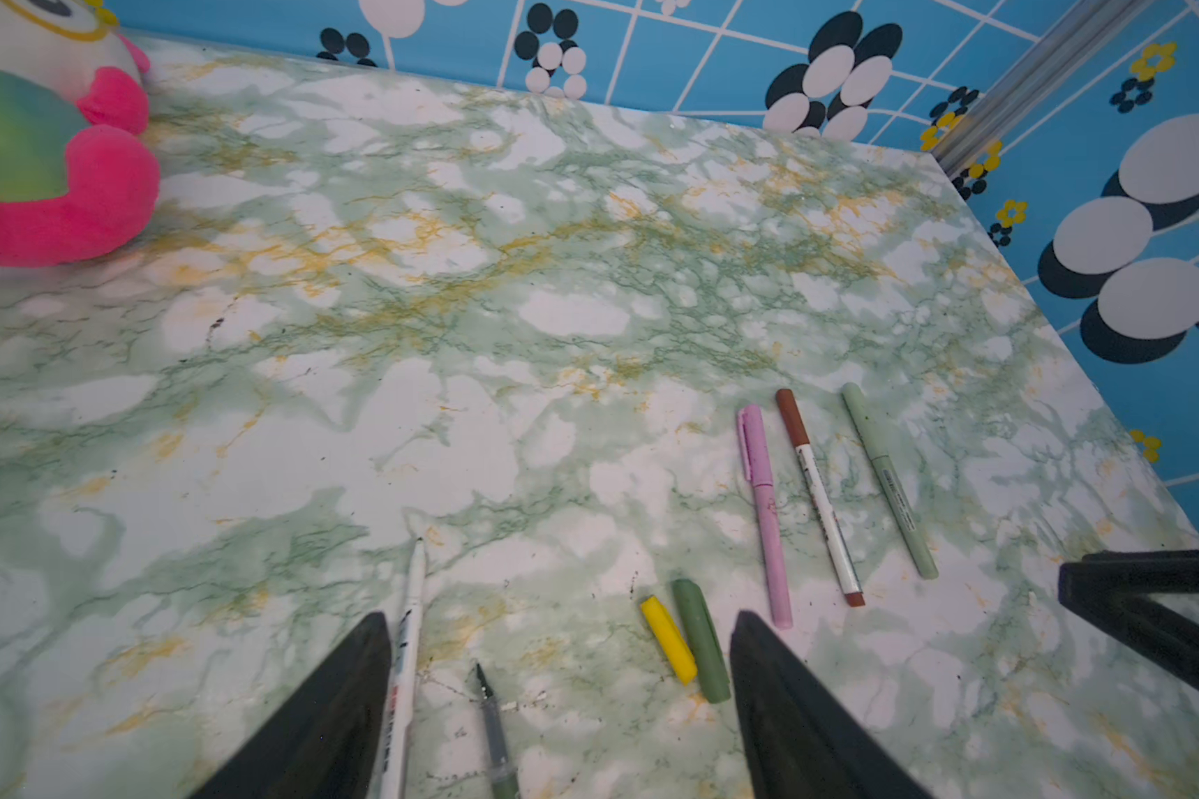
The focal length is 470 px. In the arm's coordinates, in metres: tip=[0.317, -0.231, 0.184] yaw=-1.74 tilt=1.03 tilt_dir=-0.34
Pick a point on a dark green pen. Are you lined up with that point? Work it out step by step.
Dark green pen: at (496, 747)
Going straight down, the gripper lands at: (462, 655)
Gap right in the picture ≈ 0.018 m
Gap up in the picture ≈ -0.034 m
Picture right, in the arm's axes = (cos(yaw), sin(yaw)) = (cos(-1.74), sin(-1.74)) = (-0.168, -0.986)
Picture up, in the arm's axes = (-sin(yaw), cos(yaw)) = (0.986, -0.168)
Move = gap right × picture right + gap up × picture up = 0.018 × (-0.168, -0.986) + (-0.034) × (0.986, -0.168) = (-0.037, -0.012) m
Goal = tip + move = (0.317, -0.231) + (-0.037, -0.012) = (0.280, -0.243) m
Length of the move = √((-0.037)² + (-0.012)²) = 0.039 m
Lined up (within 0.02 m)? 0.039 ≥ 0.02, so no
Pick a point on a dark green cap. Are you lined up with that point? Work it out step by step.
Dark green cap: at (702, 640)
Going straight down, the gripper lands at: (462, 655)
Gap right in the picture ≈ 0.129 m
Gap up in the picture ≈ 0.006 m
Picture right, in the arm's axes = (cos(yaw), sin(yaw)) = (cos(-1.74), sin(-1.74)) = (-0.168, -0.986)
Picture up, in the arm's axes = (-sin(yaw), cos(yaw)) = (0.986, -0.168)
Move = gap right × picture right + gap up × picture up = 0.129 × (-0.168, -0.986) + 0.006 × (0.986, -0.168) = (-0.016, -0.128) m
Goal = tip + move = (0.317, -0.231) + (-0.016, -0.128) = (0.301, -0.359) m
Length of the move = √((-0.016)² + (-0.128)²) = 0.129 m
Lined up (within 0.02 m)? 0.129 ≥ 0.02, so no
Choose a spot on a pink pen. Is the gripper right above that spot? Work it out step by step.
Pink pen: at (763, 514)
Going straight down, the gripper lands at: (462, 655)
Gap right in the picture ≈ 0.184 m
Gap up in the picture ≈ 0.073 m
Picture right, in the arm's axes = (cos(yaw), sin(yaw)) = (cos(-1.74), sin(-1.74)) = (-0.168, -0.986)
Picture up, in the arm's axes = (-sin(yaw), cos(yaw)) = (0.986, -0.168)
Move = gap right × picture right + gap up × picture up = 0.184 × (-0.168, -0.986) + 0.073 × (0.986, -0.168) = (0.041, -0.194) m
Goal = tip + move = (0.317, -0.231) + (0.041, -0.194) = (0.358, -0.425) m
Length of the move = √(0.041² + (-0.194)²) = 0.198 m
Lined up (within 0.02 m)? 0.198 ≥ 0.02, so no
